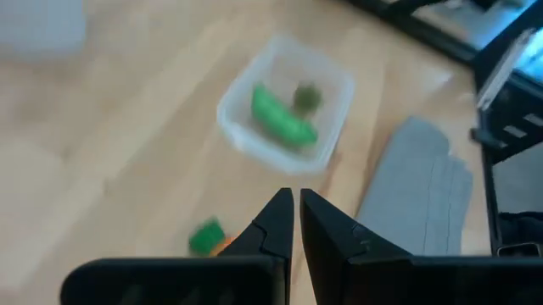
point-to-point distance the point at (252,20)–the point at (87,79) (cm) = 27
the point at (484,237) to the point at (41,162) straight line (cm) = 51
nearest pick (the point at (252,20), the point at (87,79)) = point at (87,79)
